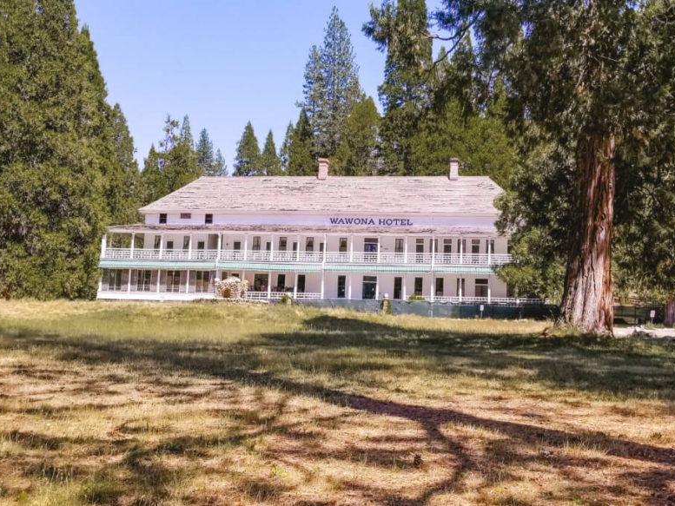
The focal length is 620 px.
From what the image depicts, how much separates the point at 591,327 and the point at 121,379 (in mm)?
11556

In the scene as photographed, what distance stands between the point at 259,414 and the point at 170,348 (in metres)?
8.24

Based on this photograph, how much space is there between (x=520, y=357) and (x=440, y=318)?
837 inches

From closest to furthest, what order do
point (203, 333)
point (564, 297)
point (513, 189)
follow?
point (564, 297), point (203, 333), point (513, 189)

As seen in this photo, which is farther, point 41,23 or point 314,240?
point 314,240

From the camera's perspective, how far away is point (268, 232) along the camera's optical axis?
45.0 m

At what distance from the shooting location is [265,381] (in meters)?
8.85

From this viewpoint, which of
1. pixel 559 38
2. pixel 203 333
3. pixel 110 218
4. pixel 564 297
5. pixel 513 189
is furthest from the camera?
pixel 110 218

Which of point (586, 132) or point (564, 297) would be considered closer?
point (586, 132)

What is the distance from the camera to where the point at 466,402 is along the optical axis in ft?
24.2

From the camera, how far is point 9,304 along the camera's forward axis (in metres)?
29.9

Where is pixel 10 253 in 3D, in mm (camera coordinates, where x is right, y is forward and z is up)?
(-18554, 35448, -50)

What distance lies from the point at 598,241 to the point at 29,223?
105ft

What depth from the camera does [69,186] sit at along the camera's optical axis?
36.5m

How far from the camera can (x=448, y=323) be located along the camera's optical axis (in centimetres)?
2997

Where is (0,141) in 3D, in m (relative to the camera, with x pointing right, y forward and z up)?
(-19.33, 35.81, 6.43)

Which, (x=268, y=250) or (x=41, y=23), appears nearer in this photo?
(x=41, y=23)

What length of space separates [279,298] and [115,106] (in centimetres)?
2398

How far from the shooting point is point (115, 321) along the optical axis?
24558 mm

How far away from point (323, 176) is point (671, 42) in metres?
42.0

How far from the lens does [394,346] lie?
15776 mm

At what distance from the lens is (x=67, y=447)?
16.1ft

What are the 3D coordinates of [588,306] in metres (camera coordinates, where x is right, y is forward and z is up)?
(6.42, 15.63, -1.38)
